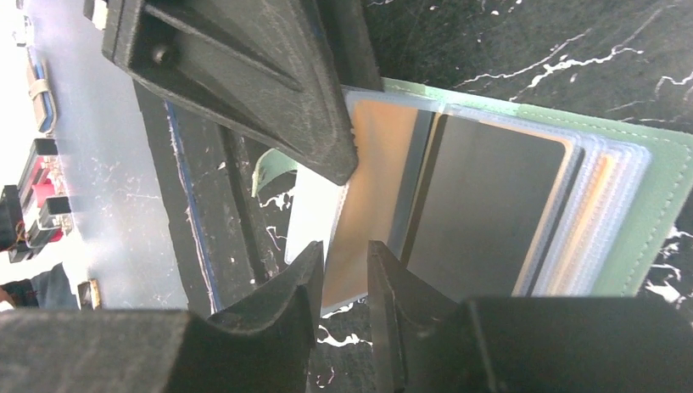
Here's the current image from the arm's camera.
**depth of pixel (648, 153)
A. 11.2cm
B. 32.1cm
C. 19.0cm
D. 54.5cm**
A

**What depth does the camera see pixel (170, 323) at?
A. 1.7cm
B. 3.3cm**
B

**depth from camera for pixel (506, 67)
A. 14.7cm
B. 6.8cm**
A

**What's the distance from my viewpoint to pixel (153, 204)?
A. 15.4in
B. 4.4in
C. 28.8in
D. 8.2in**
A

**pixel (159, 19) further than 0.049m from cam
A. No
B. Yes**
B

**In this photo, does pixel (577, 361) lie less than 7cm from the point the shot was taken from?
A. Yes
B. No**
A

